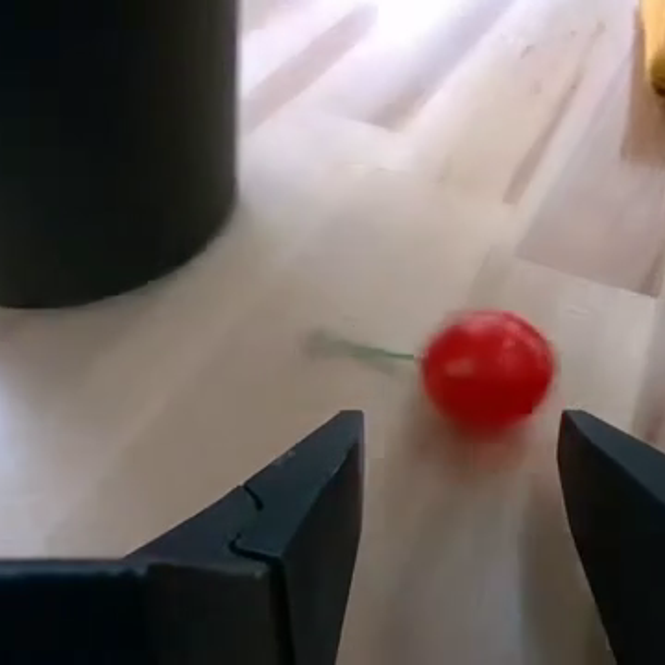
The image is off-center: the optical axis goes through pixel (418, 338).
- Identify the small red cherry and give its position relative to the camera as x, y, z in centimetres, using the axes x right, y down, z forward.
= [1.2, 0.6, 10.8]
